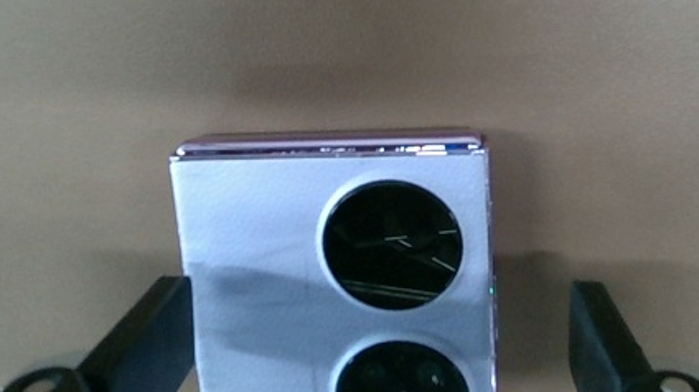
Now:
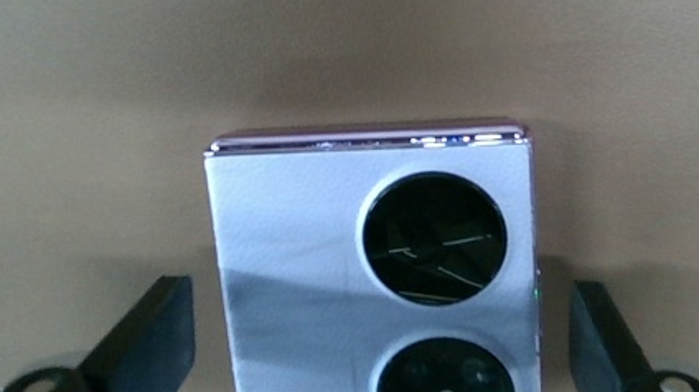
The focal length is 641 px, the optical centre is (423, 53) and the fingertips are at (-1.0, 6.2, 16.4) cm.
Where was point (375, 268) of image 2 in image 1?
[335, 272]
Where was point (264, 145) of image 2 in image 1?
[229, 151]
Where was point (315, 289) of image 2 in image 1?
[276, 291]
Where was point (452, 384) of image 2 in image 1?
[409, 386]
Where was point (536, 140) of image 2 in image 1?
[497, 149]
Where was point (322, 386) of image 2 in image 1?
[283, 385]
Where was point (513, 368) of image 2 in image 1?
[468, 371]
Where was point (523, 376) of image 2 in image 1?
[478, 379]
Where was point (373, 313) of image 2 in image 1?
[332, 316]
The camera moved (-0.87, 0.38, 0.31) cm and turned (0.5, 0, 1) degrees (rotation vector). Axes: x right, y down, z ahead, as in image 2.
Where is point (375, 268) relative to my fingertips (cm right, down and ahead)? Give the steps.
Same point in image 1: (335, 272)
Lens distortion: small
Without the rotation = (335, 272) rotated by (-0.5, 0, -1) degrees = (339, 280)
Parallax in x = 339 - 375 = -36 px
Pixels from centre = 339 - 423 = -84 px
Depth = (focal length * move right - pixels from centre * move ahead) / parallax = (641 * (-0.87) - (-84) * 0.31) / (-36) = (-557.67 - (-26.04)) / (-36) = -531.63 / (-36) = 14.8 cm
Right of the camera = (x - centre x) * depth / focal length = (375 - 423) * 14.8 / 641 = -1.1 cm
Down from the camera = (y - centre y) * depth / focal length = (268 - 53) * 14.8 / 641 = 5.0 cm
From the fingertips = (right, down, depth) - fingertips = (-1.1, 5.0, 14.8) - (-1.0, 6.2, 16.4) = (-0.1, -1.2, -1.6) cm
Between the fingers? maybe
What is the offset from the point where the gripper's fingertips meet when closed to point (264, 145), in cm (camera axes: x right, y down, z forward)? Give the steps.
Same point in image 1: (229, 151)
Lens distortion: small
Without the rotation = (229, 151) rotated by (-0.5, 0, -1) degrees = (231, 160)
Parallax in x = 231 - 264 = -33 px
Pixels from centre = 231 - 423 = -192 px
Depth = (focal length * move right - pixels from centre * move ahead) / parallax = (641 * (-0.87) - (-192) * 0.31) / (-33) = (-557.67 - (-59.52)) / (-33) = -498.15 / (-33) = 15.1 cm
Right of the camera = (x - centre x) * depth / focal length = (264 - 423) * 15.1 / 641 = -3.7 cm
Down from the camera = (y - centre y) * depth / focal length = (145 - 53) * 15.1 / 641 = 2.2 cm
From the fingertips = (right, down, depth) - fingertips = (-3.7, 2.2, 15.1) - (-1.0, 6.2, 16.4) = (-2.7, -4.0, -1.3) cm
Between the fingers? no
